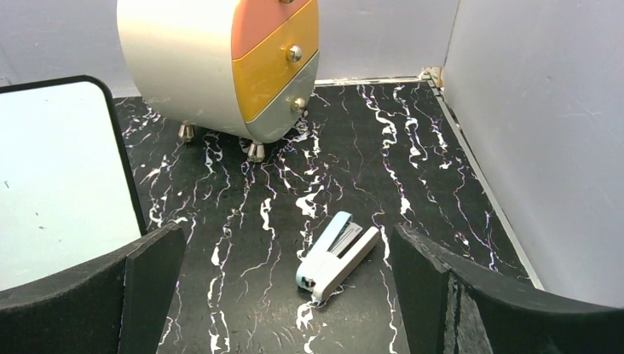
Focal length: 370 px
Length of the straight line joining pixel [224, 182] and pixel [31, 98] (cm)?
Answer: approx. 24.1 centimeters
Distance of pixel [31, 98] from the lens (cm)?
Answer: approx. 32.1 centimeters
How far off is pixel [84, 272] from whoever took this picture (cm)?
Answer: approx. 9.1 centimeters
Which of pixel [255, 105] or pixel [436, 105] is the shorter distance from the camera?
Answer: pixel [255, 105]
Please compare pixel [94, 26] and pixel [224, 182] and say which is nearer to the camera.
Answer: pixel [224, 182]
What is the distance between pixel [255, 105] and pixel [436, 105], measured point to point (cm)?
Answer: approx. 33.9 centimeters
